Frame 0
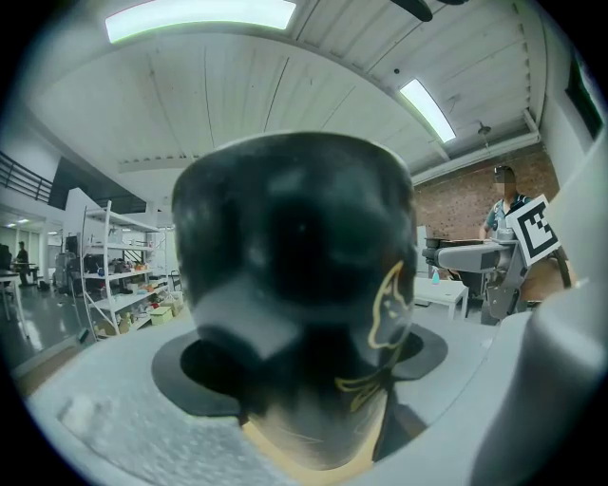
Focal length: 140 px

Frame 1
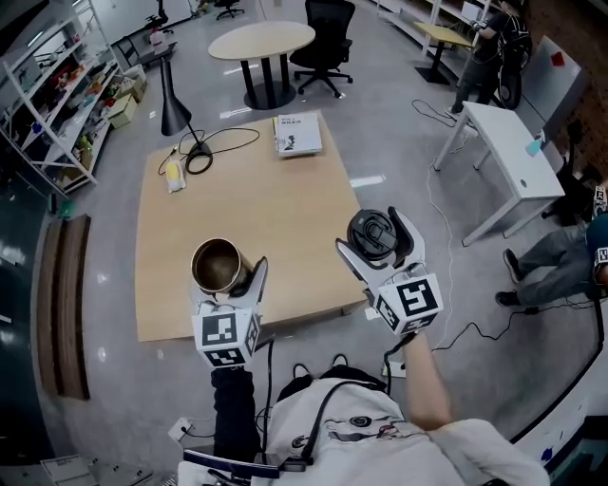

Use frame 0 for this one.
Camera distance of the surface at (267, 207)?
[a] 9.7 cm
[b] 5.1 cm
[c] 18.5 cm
a

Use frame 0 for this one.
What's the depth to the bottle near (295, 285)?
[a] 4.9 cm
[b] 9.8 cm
b

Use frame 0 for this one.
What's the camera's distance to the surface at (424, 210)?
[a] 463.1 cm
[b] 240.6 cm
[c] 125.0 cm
b

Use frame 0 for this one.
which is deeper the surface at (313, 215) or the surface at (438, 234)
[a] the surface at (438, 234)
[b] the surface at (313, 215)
a

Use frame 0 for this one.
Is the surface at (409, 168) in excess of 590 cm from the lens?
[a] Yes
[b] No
b

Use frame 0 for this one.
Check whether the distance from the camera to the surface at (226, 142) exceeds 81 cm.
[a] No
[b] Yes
b

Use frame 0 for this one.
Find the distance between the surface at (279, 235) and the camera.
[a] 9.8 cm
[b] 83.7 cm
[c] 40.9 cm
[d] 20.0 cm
a

